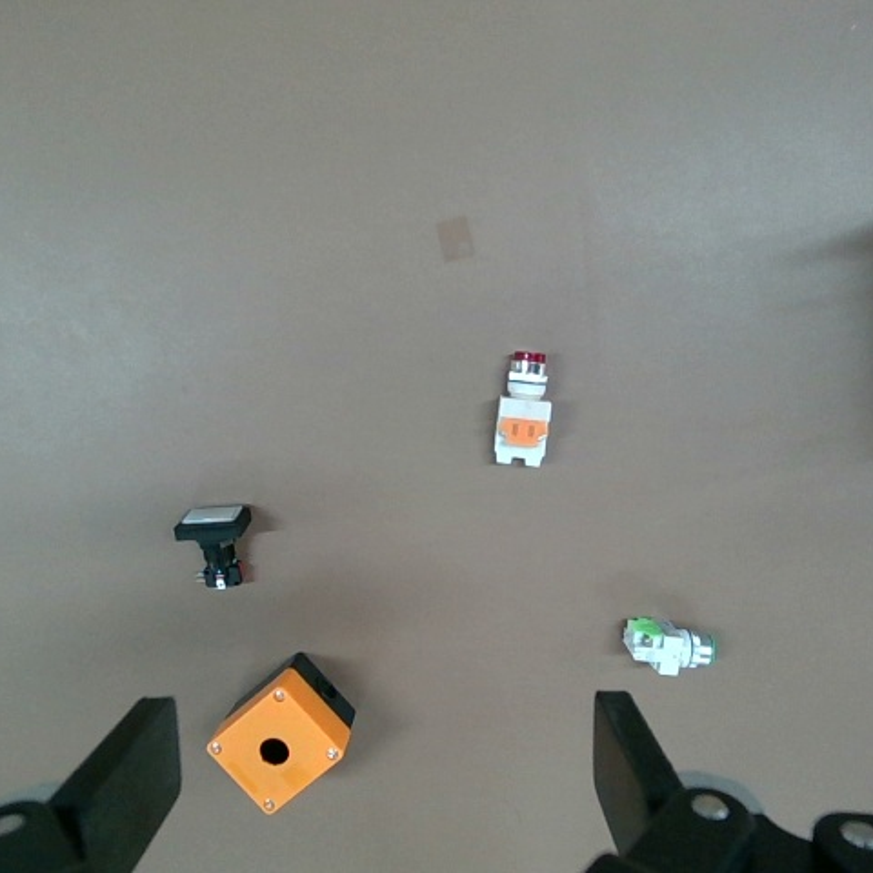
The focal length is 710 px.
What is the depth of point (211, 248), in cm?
52.5
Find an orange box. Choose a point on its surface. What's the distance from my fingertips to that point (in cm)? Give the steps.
Where the fingertips would meet: pixel (390, 710), depth: about 16.4 cm
Orange box: pixel (286, 735), depth: about 50.5 cm
Ahead = object depth - fingertip depth = 50.5 - 16.4 = 34.1 cm
Right of the fingertips: about -9.7 cm
Down from the fingertips: about 14.7 cm
Total distance = sqrt(ahead^2 + right^2 + down^2) = sqrt(34.1^2 + (-9.7)^2 + 14.7^2) = 38.4 cm
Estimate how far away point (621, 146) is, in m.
0.50
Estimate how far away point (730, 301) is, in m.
0.52
